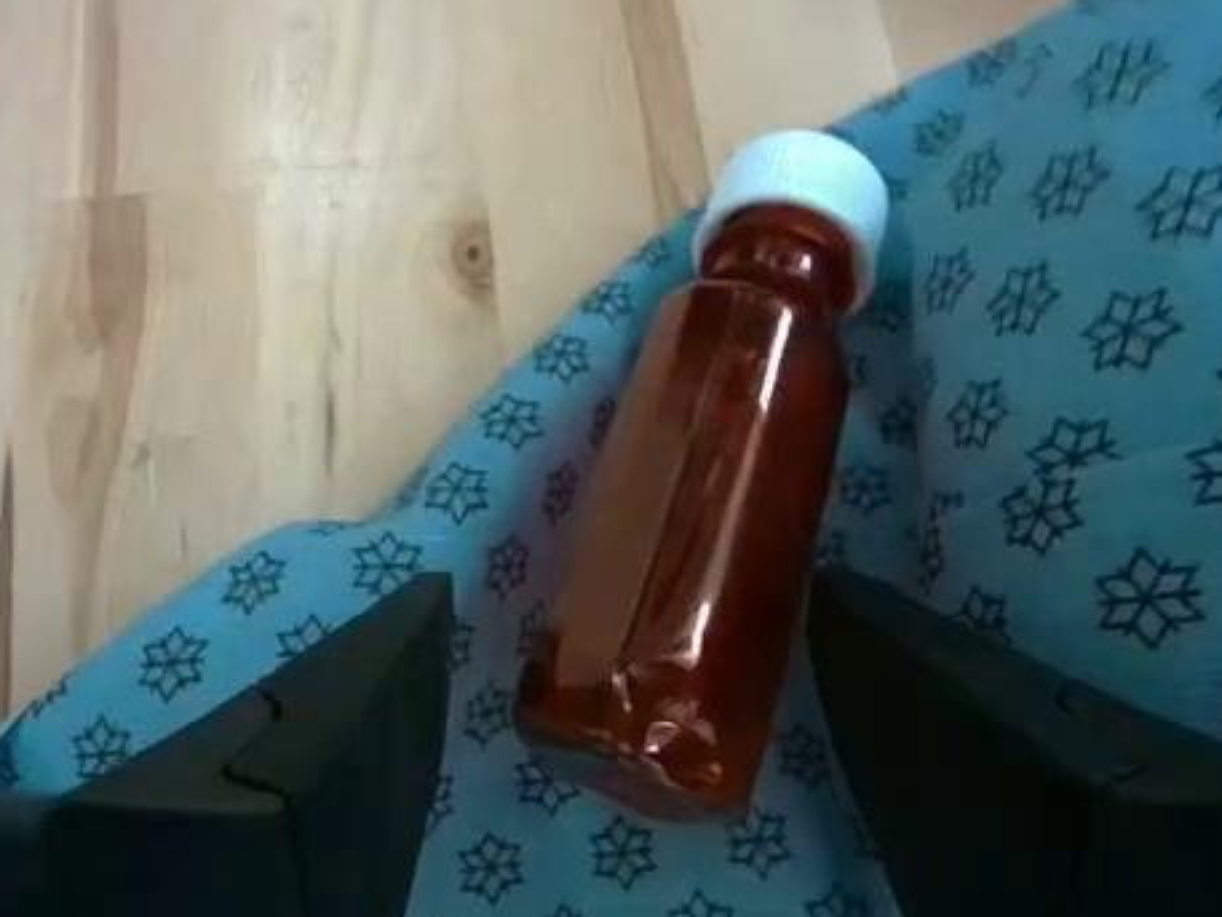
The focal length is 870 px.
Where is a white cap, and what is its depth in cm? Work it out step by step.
Position in the image: (800, 180)
Endpoints: (714, 190), (886, 218)
Size in pixels = sqrt((886 - 714)**2 + (218 - 190)**2) = 174 px
Real size ~ 2.7 cm
Distance = focal length * real size / size in pixels = 870 * 2.7 / 174 = 13.5 cm
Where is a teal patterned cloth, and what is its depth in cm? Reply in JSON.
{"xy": [1137, 397], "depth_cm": 9.5}
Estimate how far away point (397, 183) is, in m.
0.168
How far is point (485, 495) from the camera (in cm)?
12.4
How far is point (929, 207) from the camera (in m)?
0.140
